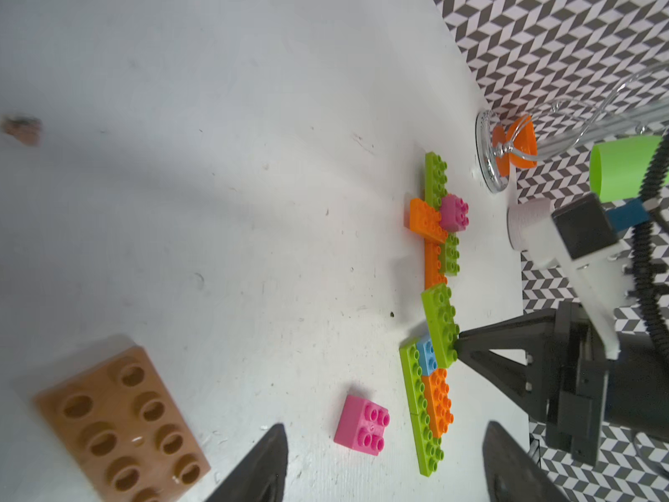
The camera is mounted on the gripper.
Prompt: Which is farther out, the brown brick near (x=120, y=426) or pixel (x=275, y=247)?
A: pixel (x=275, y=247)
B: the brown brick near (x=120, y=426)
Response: A: pixel (x=275, y=247)

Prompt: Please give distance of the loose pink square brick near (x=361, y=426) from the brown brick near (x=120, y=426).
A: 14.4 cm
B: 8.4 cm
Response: A: 14.4 cm

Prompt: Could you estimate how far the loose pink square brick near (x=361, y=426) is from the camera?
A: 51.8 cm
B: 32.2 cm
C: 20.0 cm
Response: C: 20.0 cm

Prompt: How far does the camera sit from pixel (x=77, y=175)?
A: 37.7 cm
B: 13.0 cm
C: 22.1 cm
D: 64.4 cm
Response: B: 13.0 cm

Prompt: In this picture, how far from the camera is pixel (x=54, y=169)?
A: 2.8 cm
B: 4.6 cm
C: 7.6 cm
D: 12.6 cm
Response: D: 12.6 cm

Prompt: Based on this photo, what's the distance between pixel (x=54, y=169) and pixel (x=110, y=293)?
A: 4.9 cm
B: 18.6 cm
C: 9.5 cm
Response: A: 4.9 cm

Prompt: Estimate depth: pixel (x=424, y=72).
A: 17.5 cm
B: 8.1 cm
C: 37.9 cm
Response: C: 37.9 cm

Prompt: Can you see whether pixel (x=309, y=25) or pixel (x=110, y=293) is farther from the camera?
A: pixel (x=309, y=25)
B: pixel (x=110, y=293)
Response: A: pixel (x=309, y=25)

